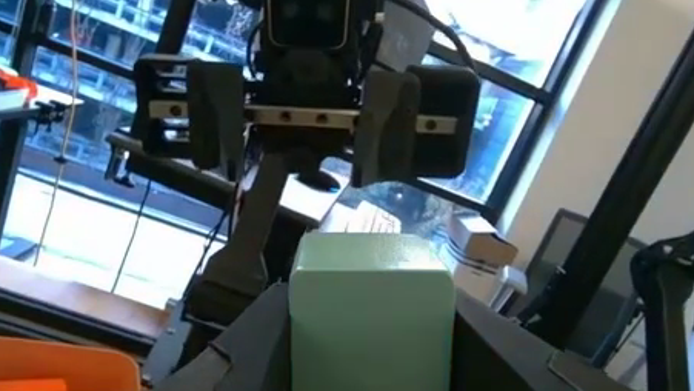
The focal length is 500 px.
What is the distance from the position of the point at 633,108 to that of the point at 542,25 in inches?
31.46

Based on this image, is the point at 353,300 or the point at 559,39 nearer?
the point at 353,300

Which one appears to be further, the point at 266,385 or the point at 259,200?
the point at 259,200

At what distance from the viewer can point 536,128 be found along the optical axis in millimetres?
3494

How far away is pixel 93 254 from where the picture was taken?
2345 millimetres

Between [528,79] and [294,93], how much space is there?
3517 mm

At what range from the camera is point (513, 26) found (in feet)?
11.20

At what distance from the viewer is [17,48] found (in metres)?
2.95

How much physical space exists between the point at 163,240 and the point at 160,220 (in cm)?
25.9

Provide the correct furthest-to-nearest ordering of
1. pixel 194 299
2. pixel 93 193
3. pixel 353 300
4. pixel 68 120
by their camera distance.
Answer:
pixel 93 193
pixel 68 120
pixel 194 299
pixel 353 300

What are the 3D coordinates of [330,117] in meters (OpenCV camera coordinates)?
(-0.010, -0.044, 0.286)

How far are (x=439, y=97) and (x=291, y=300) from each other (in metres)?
0.22

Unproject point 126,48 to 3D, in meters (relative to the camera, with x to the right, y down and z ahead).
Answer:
(-1.378, -0.916, 3.084)

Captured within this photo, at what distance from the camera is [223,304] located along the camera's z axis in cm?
52.5

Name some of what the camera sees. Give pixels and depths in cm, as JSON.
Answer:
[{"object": "mint-green block", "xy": [373, 328], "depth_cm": 8.8}, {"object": "orange-red block", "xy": [28, 390], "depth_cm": 42.3}]

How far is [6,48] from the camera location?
2.98 meters

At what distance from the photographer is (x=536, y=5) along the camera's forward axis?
3.39 meters

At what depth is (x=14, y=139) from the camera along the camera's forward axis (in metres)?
1.85
